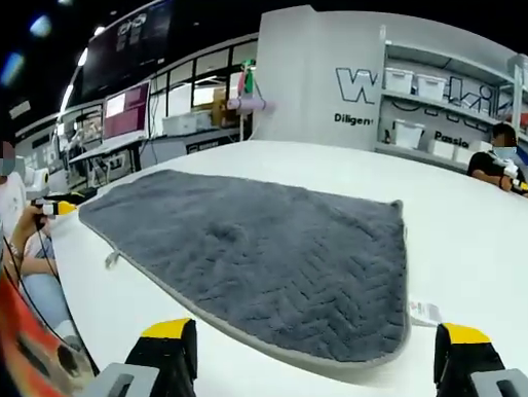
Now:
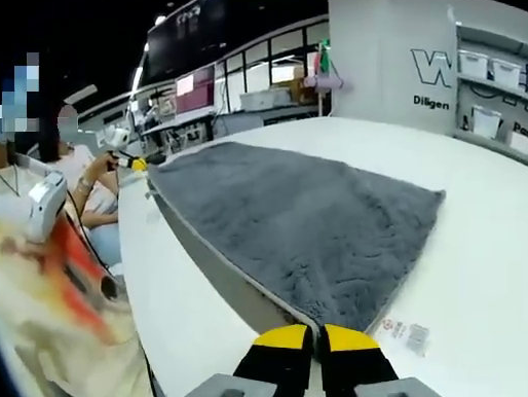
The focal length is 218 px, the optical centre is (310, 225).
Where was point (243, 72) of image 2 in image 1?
[166, 94]
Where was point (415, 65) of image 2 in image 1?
[338, 83]
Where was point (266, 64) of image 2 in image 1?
[189, 85]
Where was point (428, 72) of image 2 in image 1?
[351, 90]
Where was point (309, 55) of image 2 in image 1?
[233, 75]
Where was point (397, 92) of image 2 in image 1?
[318, 111]
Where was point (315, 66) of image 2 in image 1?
[239, 87]
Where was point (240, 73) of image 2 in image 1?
[163, 95]
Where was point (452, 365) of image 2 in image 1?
hidden
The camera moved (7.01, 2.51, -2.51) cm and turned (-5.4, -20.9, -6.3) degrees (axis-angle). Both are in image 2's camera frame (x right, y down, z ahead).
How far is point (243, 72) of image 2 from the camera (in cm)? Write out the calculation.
Same point in image 1: (166, 94)
Lens distortion: too large to triangulate
Estimated depth ~ 444.9 cm
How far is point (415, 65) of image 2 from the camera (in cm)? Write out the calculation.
Same point in image 1: (338, 83)
Lens distortion: too large to triangulate
Estimated depth ~ 188.1 cm
